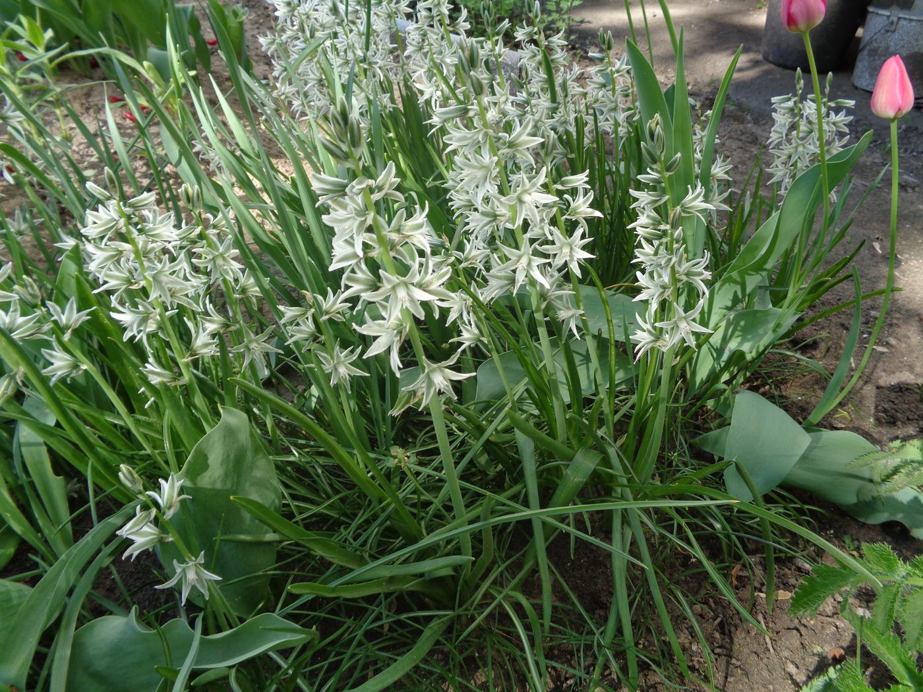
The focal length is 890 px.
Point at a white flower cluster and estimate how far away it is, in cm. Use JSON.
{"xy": [667, 256], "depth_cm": 73.7}
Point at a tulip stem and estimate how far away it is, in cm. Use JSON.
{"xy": [891, 262], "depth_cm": 85.3}
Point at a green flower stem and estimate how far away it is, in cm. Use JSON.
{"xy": [434, 403], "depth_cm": 68.6}
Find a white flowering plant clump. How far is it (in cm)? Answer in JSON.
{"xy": [804, 132], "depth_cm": 100.7}
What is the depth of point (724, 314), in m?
0.959
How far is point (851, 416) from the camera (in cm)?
103.6
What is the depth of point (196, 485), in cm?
73.3
